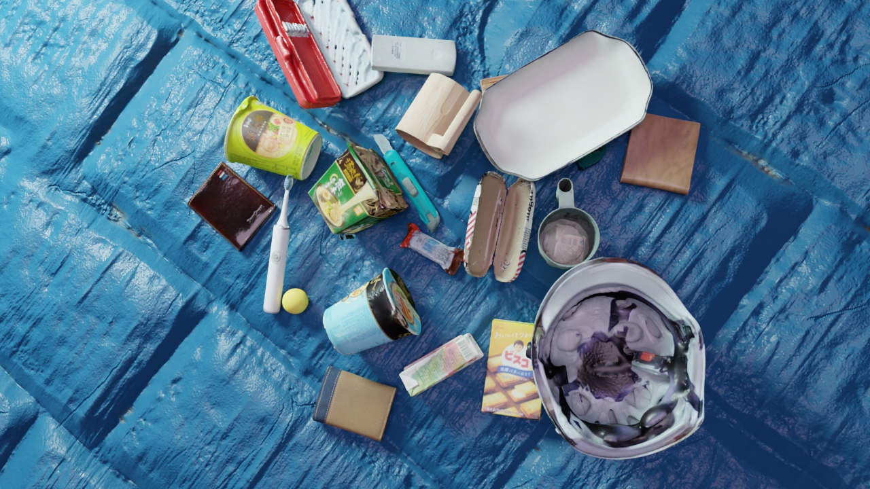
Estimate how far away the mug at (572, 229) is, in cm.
90.6
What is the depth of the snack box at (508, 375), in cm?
93.4
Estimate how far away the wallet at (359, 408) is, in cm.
96.3
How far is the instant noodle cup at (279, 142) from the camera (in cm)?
98.2
